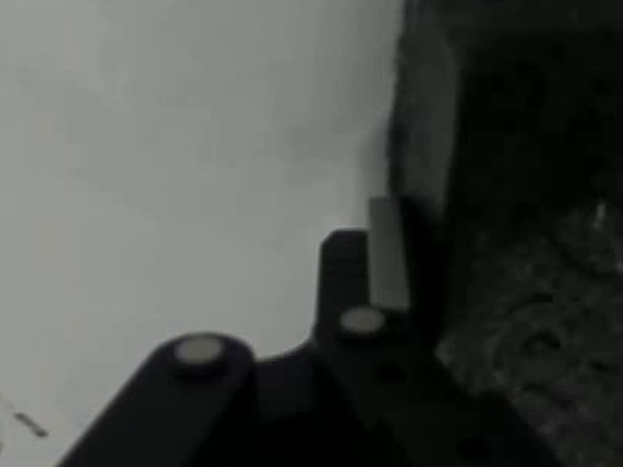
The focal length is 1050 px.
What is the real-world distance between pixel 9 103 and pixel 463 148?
80mm

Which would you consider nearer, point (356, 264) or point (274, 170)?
point (356, 264)

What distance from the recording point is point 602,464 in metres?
0.17

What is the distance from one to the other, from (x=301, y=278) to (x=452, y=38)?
72 mm

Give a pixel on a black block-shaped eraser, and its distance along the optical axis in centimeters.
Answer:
(613,147), 14.2 centimeters

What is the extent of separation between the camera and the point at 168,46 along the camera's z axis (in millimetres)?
172

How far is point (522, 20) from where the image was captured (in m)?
0.14

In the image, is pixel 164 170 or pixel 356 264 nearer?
pixel 356 264

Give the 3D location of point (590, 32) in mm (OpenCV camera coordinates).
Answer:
(37, -26, 133)

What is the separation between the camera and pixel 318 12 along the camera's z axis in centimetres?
17.0

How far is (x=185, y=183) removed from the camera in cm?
18.6

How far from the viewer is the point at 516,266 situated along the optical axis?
0.15m

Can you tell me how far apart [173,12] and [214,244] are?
4.5 centimetres

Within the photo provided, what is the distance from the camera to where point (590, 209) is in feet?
0.48

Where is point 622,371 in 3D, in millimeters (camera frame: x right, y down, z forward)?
(48, 21, 160)

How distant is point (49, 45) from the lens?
171 millimetres
